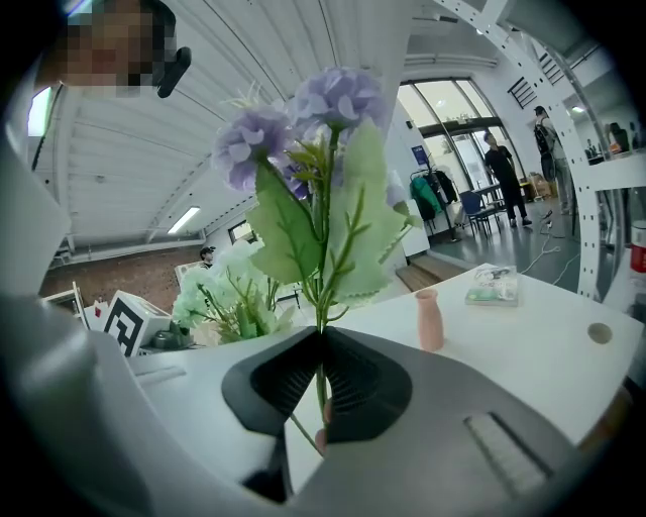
The pink vase is how far from the camera? Not visible? Then just say none.
0.26 meters

Along the viewing direction, how far away is the surface at x=227, y=236?
3.79 meters

Need to know if the surface at x=403, y=160 is further from the camera than the surface at x=444, y=180.
yes

